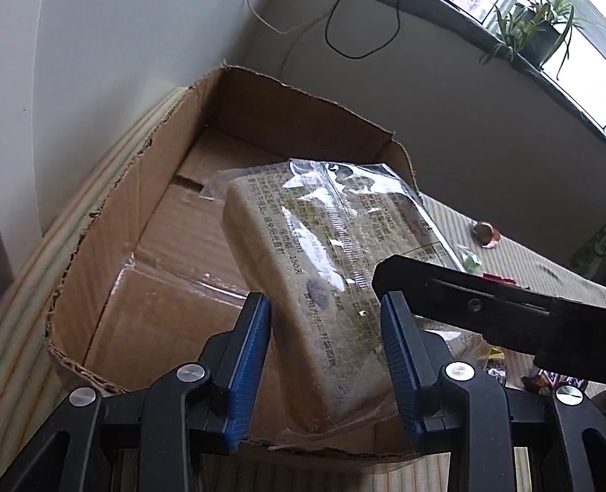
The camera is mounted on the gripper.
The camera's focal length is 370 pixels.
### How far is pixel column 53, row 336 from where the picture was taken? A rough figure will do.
Approx. 0.10 m.

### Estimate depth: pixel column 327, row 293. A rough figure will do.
Approx. 0.12 m.

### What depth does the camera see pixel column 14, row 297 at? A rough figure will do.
Approx. 0.15 m.

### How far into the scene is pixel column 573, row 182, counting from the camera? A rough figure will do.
Approx. 0.77 m.

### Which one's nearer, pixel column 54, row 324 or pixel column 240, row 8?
Pixel column 54, row 324.

